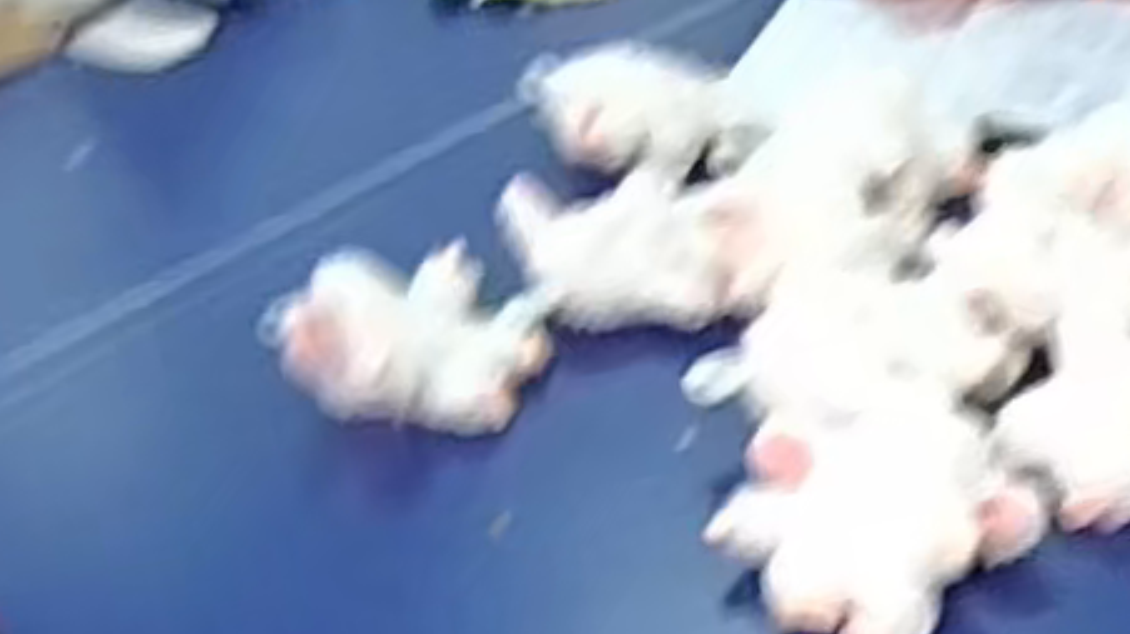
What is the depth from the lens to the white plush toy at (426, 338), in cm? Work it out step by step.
Edge pixels: (264, 338), (551, 338)
Real size across the view ≈ 14.0 cm
Size in pixels = 551 − 264 = 287 px
Focal length ≈ 1730 px
Depth = focal length × real size ÷ size in pixels = 1730 × 14.0 ÷ 287 = 84.4 cm
